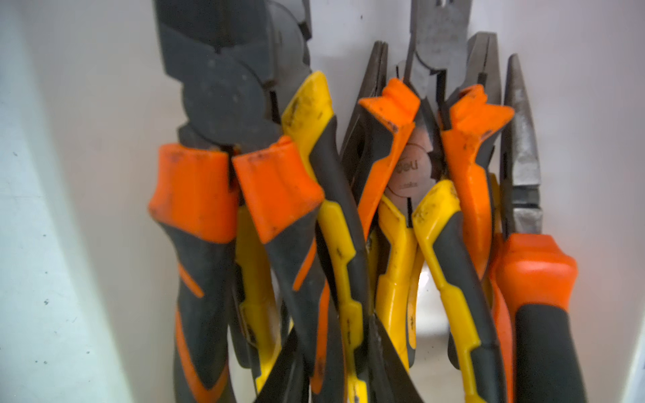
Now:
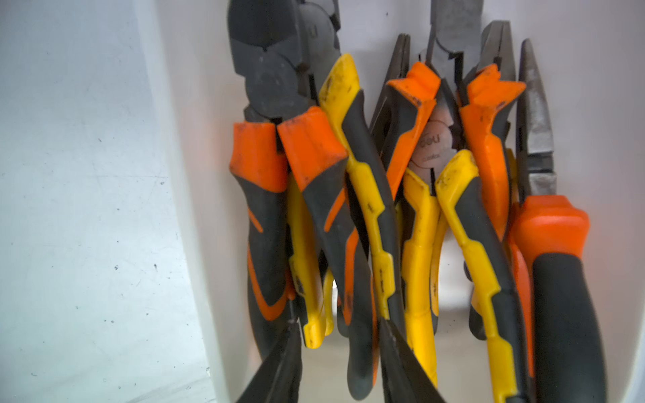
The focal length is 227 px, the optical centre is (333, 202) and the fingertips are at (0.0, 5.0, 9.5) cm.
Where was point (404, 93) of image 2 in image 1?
[378, 117]
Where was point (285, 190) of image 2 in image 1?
[235, 233]
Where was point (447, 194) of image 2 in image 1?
[425, 230]
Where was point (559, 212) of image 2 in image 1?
[544, 257]
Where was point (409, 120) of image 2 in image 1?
[384, 145]
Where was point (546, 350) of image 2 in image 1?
out of view
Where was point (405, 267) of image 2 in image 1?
[379, 305]
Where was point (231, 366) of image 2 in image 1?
out of view
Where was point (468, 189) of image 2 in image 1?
[448, 226]
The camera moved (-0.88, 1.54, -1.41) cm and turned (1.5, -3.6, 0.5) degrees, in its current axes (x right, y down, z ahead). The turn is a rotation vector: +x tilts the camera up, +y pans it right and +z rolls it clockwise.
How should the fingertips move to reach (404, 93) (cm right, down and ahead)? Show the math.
Same point in image 1: (378, 117)
Lens distortion: small, but non-square pixels can throw off triangulation
Estimated depth ≈ 9.2 cm
Right of the camera ≈ 2.9 cm
Down from the camera ≈ -4.1 cm
Offset = (right, down, depth) - fingertips = (2.9, -4.1, 9.2) - (0.0, 5.0, 9.5) = (2.9, -9.1, -0.3) cm
Between the fingers? no
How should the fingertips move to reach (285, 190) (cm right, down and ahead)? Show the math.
Same point in image 1: (235, 233)
Lens distortion: small
Corrected for the turn = (235, 233) rotated by (-1.5, 3.6, -0.5) degrees = (251, 239)
Shift in y = 239 - 190 = 49 px
Pixels from centre = 239 - 202 = 37 px
Depth = (focal length × move down - pixels from centre × move ahead) / shift = (227 × 1.54 - 37 × (-1.41)) / 49 = (349.58 - (-52.17)) / 49 = 401.75 / 49 = 8.2 cm
Right of the camera = (x - centre x) × depth / focal length = (285 - 333) × 8.2 / 227 = -1.7 cm
Down from the camera = (y - centre y) × depth / focal length = (190 - 202) × 8.2 / 227 = -0.4 cm
Offset = (right, down, depth) - fingertips = (-1.7, -0.4, 8.2) - (0.0, 5.0, 9.5) = (-1.7, -5.4, -1.3) cm
Between the fingers? no
